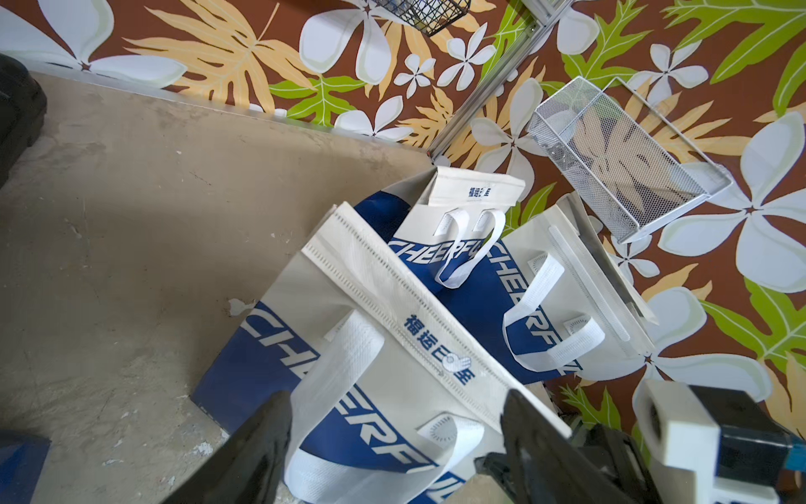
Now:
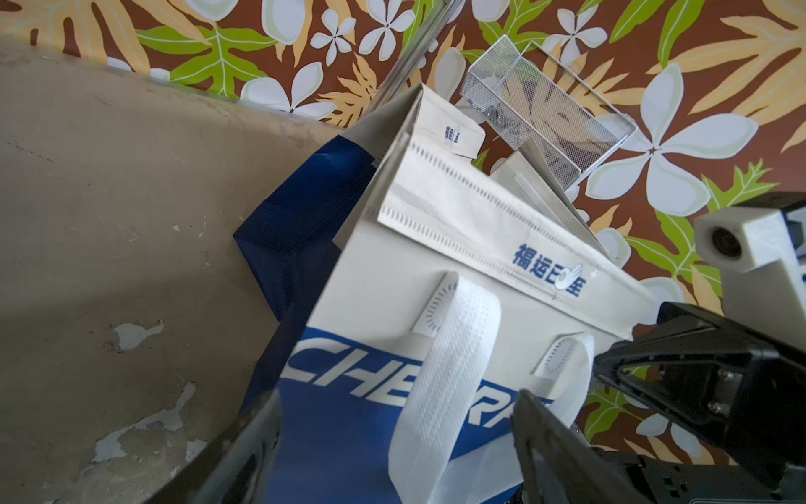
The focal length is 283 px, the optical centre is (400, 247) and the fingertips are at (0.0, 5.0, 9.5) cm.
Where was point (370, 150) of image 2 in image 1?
[407, 200]
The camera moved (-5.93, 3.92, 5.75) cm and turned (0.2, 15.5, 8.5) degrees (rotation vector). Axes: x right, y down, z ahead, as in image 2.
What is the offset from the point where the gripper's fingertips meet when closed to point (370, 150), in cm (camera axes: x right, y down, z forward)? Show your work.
Match in image 1: (407, 200)
Lens distortion: small
With the camera's turn undone = (407, 200) rotated by (-0.2, -15.5, -8.5) degrees = (322, 205)
Parallax in y = 205 - 150 = 55 px
Pixels from centre = 205 - 247 = -42 px
Depth = (focal length · move down - pixels from centre · move ahead) / parallax = (283 · 3.92 - (-42) · 5.75) / 55 = (1109.36 - (-241.5)) / 55 = 1350.86 / 55 = 24.6 cm
Right of the camera ≈ -2.5 cm
Down from the camera ≈ -7.9 cm
Offset = (right, down, depth) - fingertips = (-2.5, -7.9, 24.6) - (0.0, 5.0, 9.5) = (-2.5, -12.9, 15.1) cm
Between the fingers? no
